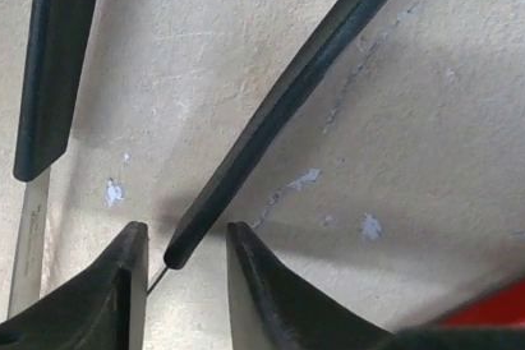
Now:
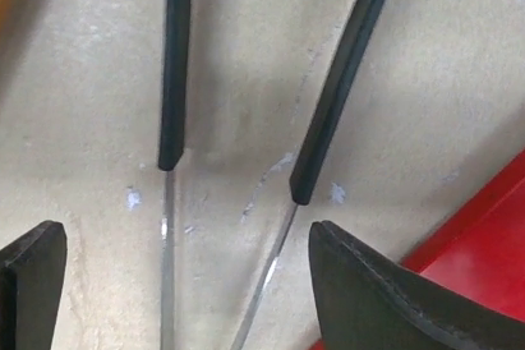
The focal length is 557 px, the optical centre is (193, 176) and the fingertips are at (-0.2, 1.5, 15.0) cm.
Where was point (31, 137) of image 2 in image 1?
out of view
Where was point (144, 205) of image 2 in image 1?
[127, 202]
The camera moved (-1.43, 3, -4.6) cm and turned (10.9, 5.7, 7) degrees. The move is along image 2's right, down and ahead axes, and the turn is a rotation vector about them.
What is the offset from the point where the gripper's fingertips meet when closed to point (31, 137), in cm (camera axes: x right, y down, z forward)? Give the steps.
In image 1: out of view, so can't triangulate
Estimated depth ≈ 19.6 cm
Right of the camera = (x - centre x) * depth / focal length = (31 - 193) * 19.6 / 557 = -5.7 cm
Down from the camera = (y - centre y) * depth / focal length = (137 - 176) * 19.6 / 557 = -1.4 cm
Offset = (right, down, depth) - fingertips = (-5.7, -1.4, 19.6) - (-0.2, 1.5, 15.0) = (-5.5, -2.9, 4.6) cm
Between the fingers? no
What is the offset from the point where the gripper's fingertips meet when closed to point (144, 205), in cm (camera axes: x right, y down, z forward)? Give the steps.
In image 1: (127, 202)
Lens distortion: small
With the camera's turn undone = (127, 202) rotated by (-10.9, -5.7, -7) degrees = (78, 324)
Shift in y = 324 - 205 = 119 px
Pixels from centre = 324 - 176 = 148 px
Depth = (focal length * move down - pixels from centre * move ahead) / shift = (557 * 3 - 148 * (-4.6)) / 119 = (1671 - (-680.8)) / 119 = 2351.8 / 119 = 19.8 cm
Right of the camera = (x - centre x) * depth / focal length = (144 - 193) * 19.8 / 557 = -1.7 cm
Down from the camera = (y - centre y) * depth / focal length = (205 - 176) * 19.8 / 557 = 1.0 cm
Offset = (right, down, depth) - fingertips = (-1.7, 1.0, 19.8) - (-0.2, 1.5, 15.0) = (-1.5, -0.5, 4.8) cm
Between the fingers? no
